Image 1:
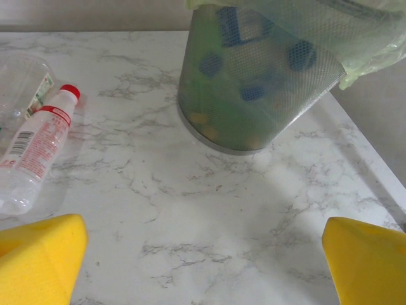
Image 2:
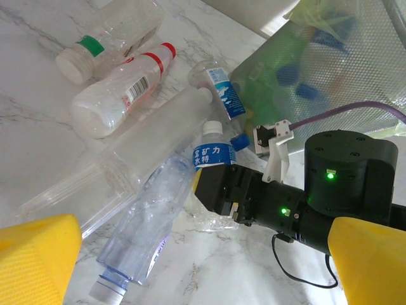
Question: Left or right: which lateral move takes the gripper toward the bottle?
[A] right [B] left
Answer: [B] left

